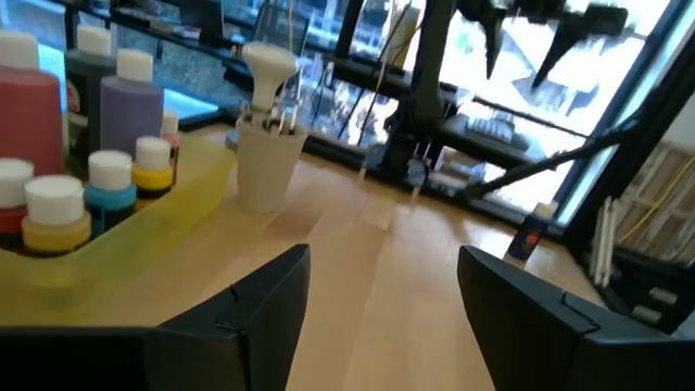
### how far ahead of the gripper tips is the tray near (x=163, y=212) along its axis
7.2 inches

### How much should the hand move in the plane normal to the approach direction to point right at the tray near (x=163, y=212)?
left by 6.8 inches, then down by 2.3 inches

